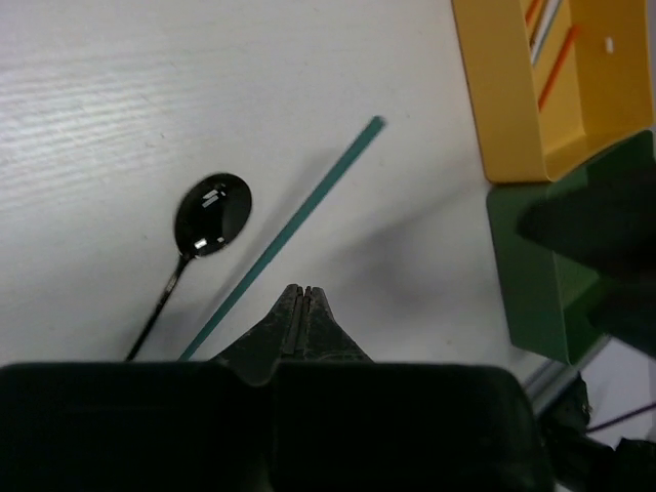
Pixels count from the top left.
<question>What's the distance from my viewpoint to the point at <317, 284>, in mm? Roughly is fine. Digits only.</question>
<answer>291</answer>
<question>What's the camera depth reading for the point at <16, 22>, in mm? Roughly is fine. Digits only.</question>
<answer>188</answer>
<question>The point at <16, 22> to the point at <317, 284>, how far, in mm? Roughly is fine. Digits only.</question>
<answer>219</answer>
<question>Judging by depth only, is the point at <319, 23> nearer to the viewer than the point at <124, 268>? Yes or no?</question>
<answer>No.</answer>
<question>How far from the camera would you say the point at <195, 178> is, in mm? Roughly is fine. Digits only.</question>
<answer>238</answer>
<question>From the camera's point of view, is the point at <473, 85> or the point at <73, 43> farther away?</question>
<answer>point at <473, 85></answer>
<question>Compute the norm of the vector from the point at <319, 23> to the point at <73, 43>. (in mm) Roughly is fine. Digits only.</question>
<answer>153</answer>
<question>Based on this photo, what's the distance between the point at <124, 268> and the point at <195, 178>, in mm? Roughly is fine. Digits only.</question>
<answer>65</answer>
